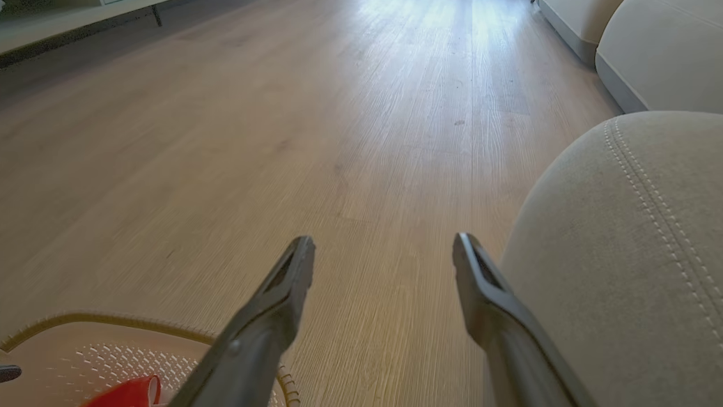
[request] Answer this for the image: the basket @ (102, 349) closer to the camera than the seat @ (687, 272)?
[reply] No.
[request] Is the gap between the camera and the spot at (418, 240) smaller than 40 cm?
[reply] No.
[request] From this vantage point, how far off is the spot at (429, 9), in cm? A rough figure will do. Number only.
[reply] 194
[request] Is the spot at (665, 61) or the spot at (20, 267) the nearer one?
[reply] spot at (20, 267)
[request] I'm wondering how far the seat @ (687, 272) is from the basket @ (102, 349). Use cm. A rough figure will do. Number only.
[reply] 45
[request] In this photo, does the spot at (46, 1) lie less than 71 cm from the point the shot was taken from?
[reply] No.
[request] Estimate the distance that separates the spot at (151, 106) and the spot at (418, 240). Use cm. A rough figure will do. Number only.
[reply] 86
